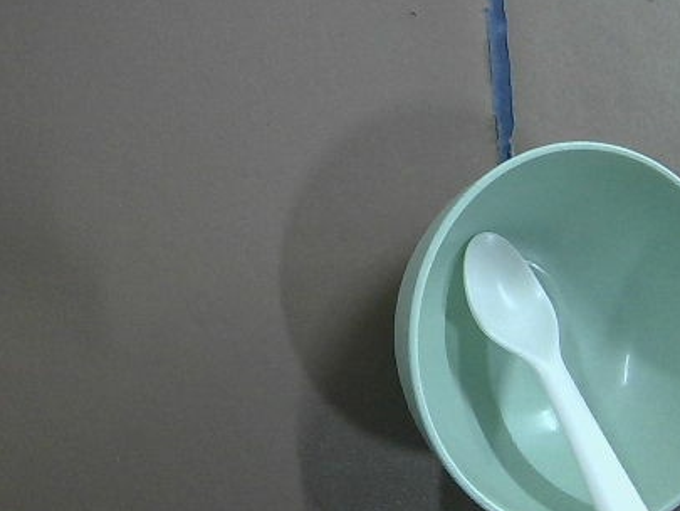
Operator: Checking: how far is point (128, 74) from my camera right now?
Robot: Depth: 27.7 cm.
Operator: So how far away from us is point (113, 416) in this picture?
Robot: About 27.5 cm from the camera.
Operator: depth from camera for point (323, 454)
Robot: The depth is 29.9 cm.
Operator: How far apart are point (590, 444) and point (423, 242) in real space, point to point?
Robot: 9.2 cm or so.
